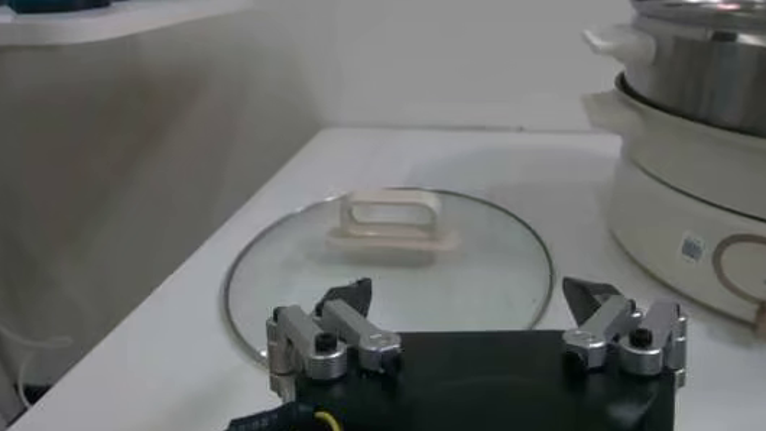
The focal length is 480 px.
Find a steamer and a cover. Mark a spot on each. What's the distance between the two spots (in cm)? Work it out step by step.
Steamer: at (758, 122), depth: about 29.5 cm
Cover: at (389, 259), depth: about 43.1 cm
Offset in the image plane: about 26.9 cm
Depth offset = 43.1 - 29.5 = 13.6 cm
Straight-line distance = sqrt(offset in the image plane^2 + depth offset^2) = sqrt(26.9^2 + 13.6^2) = 30.1 cm
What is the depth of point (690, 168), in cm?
34.1
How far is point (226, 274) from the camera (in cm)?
41.9
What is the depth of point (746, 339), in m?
0.343
